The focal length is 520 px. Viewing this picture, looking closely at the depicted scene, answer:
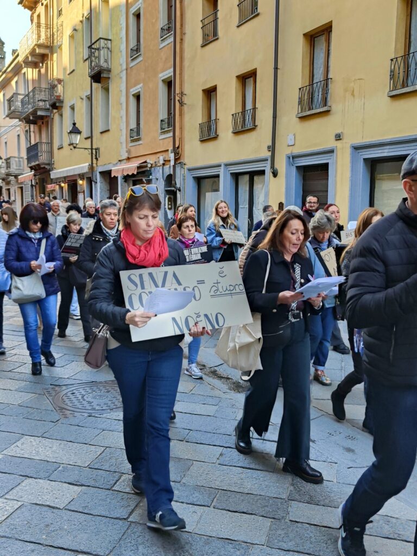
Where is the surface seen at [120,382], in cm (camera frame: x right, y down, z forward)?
(-51, 61, 303)

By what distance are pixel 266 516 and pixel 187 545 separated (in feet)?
1.76

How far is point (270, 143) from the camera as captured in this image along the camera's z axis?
1401 cm

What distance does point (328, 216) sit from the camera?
19.3 feet

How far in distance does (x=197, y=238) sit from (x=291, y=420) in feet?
11.0

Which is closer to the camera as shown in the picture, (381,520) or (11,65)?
(381,520)

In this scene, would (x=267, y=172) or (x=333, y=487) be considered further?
(x=267, y=172)

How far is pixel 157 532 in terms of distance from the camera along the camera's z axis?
289 cm

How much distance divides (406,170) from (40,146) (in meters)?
34.8

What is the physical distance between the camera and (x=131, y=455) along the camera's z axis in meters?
3.27

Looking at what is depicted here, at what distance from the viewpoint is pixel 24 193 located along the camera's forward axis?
41625 mm

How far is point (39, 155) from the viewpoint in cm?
3366

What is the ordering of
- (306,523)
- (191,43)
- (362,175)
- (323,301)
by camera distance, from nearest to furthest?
(306,523) → (323,301) → (362,175) → (191,43)

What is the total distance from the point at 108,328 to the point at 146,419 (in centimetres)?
56

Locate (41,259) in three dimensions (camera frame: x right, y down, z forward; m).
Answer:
(-1.85, -0.21, 5.75)

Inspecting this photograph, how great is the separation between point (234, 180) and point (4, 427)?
516 inches

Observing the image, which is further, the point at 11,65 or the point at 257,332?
the point at 11,65

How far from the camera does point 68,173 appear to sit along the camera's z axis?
28.7 meters

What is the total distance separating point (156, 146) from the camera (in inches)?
800

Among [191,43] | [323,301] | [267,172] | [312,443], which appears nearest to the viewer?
[312,443]

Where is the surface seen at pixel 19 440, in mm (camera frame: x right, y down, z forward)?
(-1482, 1270, 4062)

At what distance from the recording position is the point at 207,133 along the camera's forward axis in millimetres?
17125

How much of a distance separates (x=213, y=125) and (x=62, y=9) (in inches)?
775
